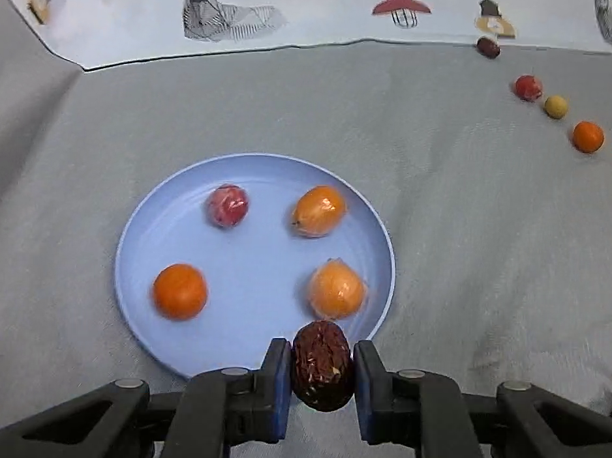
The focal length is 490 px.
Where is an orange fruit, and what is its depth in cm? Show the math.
Location: (180, 288)
Opposite edges: (167, 267), (192, 317)
Span in pixels = √((192 - 167)² + (317 - 267)²) = 56 px
Physical span ≈ 3.8 cm
Distance = focal length × physical span / span in pixels = 490 × 3.8 / 56 = 33.2 cm
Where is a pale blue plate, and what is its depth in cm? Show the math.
Location: (256, 267)
Opposite edges: (115, 291), (385, 228)
Span in pixels = √((385 - 115)² + (291 - 228)²) = 277 px
Physical span ≈ 20.5 cm
Distance = focal length × physical span / span in pixels = 490 × 20.5 / 277 = 36.3 cm
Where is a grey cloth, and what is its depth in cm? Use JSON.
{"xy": [542, 264], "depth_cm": 39.0}
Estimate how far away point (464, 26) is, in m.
0.600
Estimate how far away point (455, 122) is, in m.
0.489
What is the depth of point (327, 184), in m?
0.398
